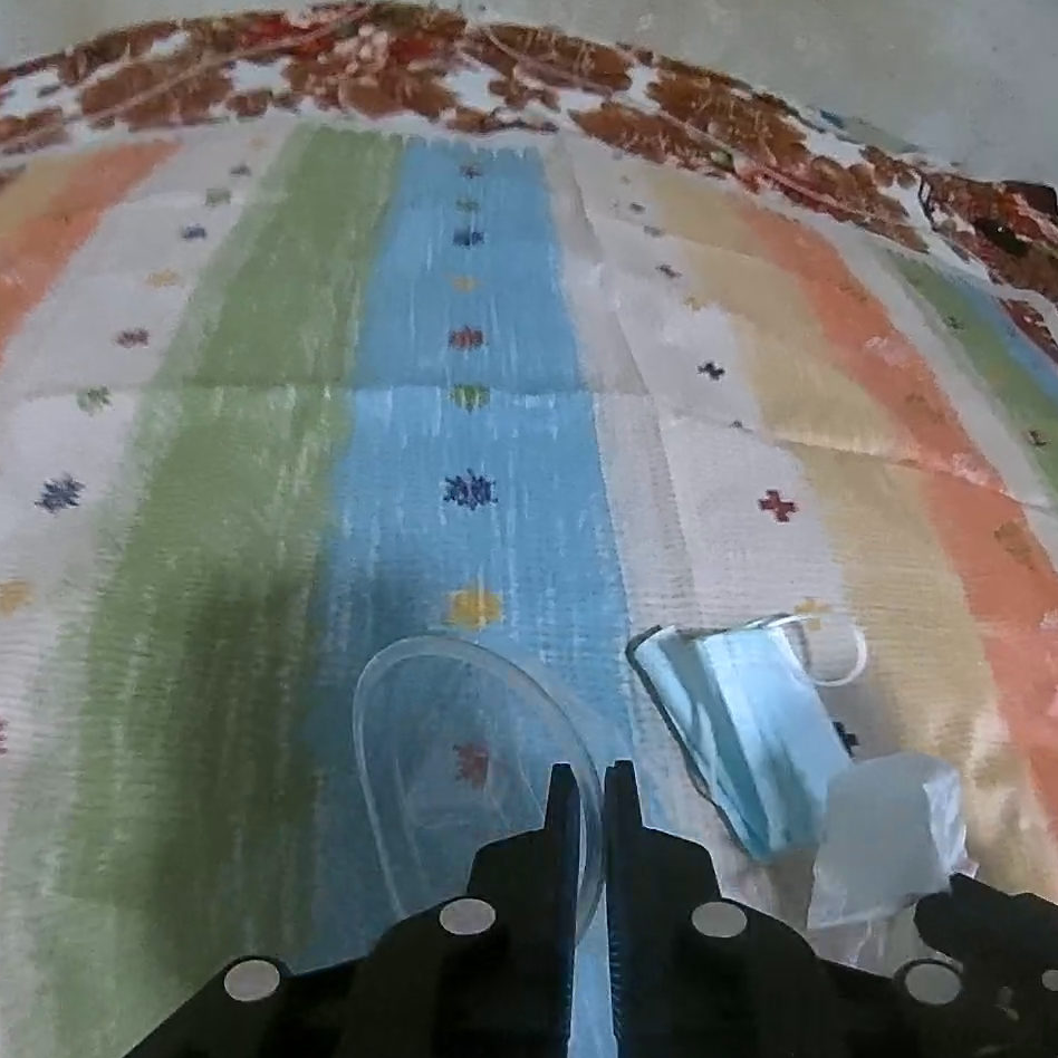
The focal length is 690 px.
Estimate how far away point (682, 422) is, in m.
0.342
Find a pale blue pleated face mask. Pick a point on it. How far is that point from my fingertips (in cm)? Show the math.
Where the fingertips would meet: at (588, 801), depth ~ 13.1 cm
Pale blue pleated face mask: at (737, 696), depth ~ 22.5 cm
Forward = object depth - fingertip depth = 22.5 - 13.1 = 9.4 cm
Right of the fingertips ~ 4.9 cm
Down from the fingertips ~ -1.0 cm
Distance = sqrt(forward**2 + right**2 + down**2) = sqrt(9.4**2 + 4.9**2 + (-1.0)**2) = 10.6 cm
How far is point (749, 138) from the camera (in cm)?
68.5
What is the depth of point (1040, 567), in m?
0.378
